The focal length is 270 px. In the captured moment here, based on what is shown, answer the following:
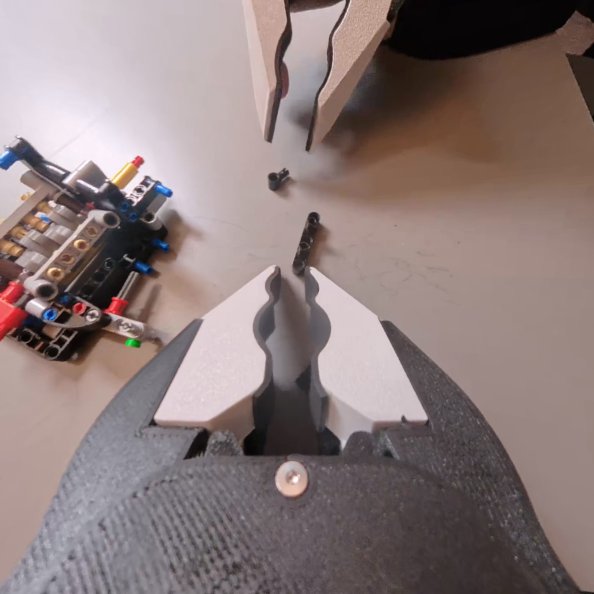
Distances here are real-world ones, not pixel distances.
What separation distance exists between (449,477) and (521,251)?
173 mm

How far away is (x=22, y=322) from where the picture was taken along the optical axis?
0.429 ft

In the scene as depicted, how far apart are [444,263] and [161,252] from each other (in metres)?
0.17

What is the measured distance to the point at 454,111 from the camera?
7.93 inches

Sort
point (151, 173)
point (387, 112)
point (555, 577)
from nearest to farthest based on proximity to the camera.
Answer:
point (555, 577), point (151, 173), point (387, 112)

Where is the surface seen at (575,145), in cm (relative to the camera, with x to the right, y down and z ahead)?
(20.3, -11.0, 19.8)

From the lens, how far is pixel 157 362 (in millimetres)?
78

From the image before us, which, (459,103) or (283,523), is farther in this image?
(459,103)

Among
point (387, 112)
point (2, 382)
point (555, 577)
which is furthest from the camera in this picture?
point (387, 112)

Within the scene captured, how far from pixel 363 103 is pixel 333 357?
0.20m

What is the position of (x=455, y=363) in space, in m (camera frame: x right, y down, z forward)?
(0.086, 0.036, 0.148)

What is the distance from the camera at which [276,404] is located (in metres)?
0.14

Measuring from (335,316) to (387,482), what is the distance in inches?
2.18

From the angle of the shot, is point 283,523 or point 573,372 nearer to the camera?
point 283,523

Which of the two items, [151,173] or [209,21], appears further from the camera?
[209,21]

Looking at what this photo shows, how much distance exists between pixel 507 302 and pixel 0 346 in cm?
27.8

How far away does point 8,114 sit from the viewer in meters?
0.18

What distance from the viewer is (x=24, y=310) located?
12.0 cm

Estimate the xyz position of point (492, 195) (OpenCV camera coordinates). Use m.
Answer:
(0.131, -0.068, 0.181)

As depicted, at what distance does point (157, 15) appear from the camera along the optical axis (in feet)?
0.70

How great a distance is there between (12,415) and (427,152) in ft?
0.93

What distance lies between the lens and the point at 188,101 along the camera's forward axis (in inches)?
7.50

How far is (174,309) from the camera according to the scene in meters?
0.15
